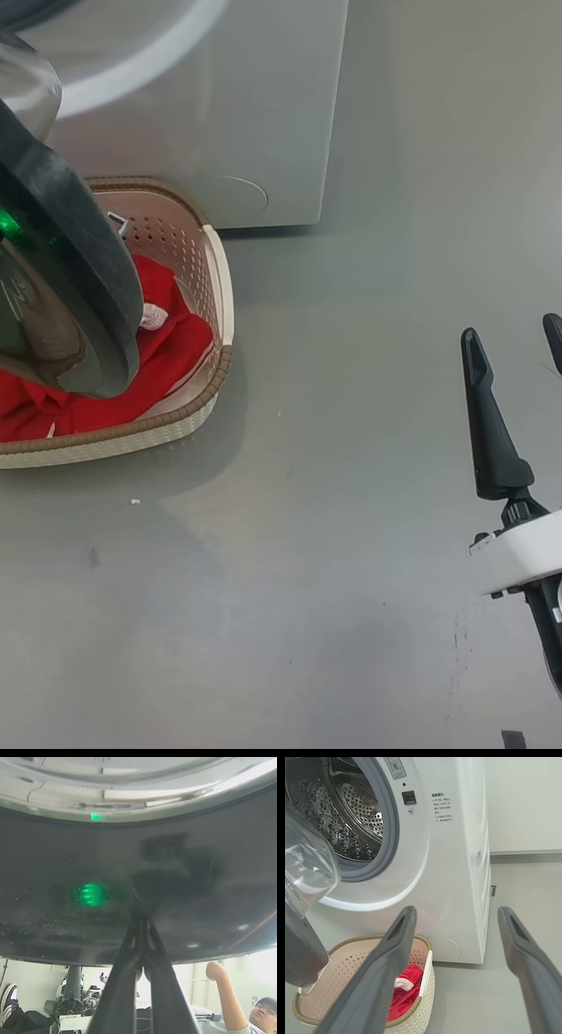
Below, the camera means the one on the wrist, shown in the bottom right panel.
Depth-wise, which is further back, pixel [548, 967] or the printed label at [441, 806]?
the printed label at [441, 806]
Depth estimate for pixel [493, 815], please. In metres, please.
~0.885 m
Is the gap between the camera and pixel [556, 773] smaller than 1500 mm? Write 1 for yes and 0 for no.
1
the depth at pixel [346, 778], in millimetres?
~699 mm
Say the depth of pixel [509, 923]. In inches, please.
~3.3 in
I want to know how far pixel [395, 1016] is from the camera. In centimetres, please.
~43.5 cm
